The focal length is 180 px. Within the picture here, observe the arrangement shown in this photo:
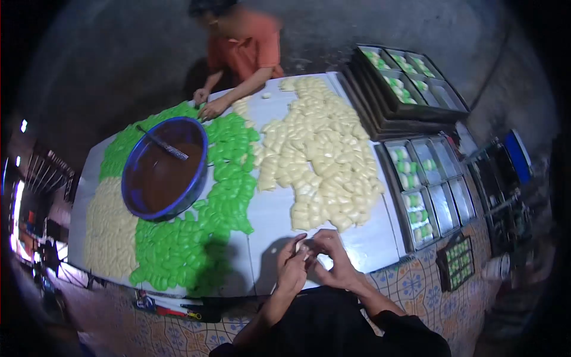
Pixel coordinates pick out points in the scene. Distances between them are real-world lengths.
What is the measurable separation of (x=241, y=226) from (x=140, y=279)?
1.644 feet

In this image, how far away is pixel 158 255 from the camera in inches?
20.36

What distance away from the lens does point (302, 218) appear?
571 mm

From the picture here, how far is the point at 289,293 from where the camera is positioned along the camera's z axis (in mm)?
326

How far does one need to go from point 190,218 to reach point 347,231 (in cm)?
54.4

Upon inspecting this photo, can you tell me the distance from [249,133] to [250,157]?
0.370 feet

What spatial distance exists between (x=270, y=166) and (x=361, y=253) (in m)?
0.43

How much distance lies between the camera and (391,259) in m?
0.50

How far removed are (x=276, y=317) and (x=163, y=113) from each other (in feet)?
3.52

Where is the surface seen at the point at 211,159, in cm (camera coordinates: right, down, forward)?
(-29.7, -8.3, 69.0)

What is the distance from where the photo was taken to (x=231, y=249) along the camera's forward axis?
0.54 meters

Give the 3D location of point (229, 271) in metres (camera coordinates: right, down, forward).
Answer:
(-0.180, 0.290, 0.510)

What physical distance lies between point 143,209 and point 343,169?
723 millimetres

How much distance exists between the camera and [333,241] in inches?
12.35

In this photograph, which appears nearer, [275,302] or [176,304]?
[275,302]

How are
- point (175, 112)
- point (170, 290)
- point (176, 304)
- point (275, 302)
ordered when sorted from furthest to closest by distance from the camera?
point (175, 112) → point (176, 304) → point (170, 290) → point (275, 302)

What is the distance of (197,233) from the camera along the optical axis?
21.74 inches

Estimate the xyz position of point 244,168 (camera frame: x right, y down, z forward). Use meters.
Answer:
(-0.151, -0.041, 0.663)

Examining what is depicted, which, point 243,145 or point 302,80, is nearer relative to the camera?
point 243,145

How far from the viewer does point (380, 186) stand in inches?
24.06

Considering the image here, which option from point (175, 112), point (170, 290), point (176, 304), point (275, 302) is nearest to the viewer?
point (275, 302)

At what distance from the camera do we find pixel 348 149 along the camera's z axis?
0.68 m
